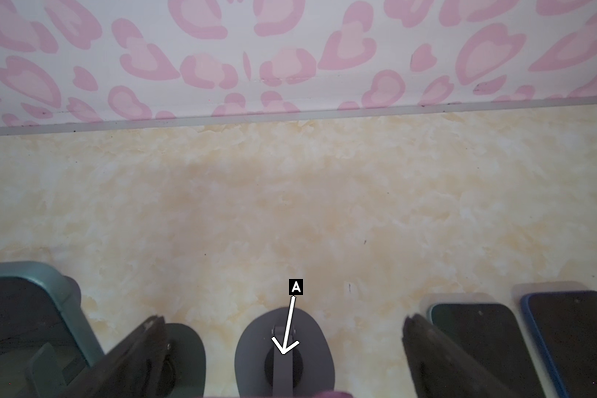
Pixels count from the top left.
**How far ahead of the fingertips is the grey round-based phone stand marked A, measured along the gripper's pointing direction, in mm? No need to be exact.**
63 millimeters.

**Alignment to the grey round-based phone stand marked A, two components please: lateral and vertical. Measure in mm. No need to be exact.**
2 millimeters to the right, then 116 millimeters down.

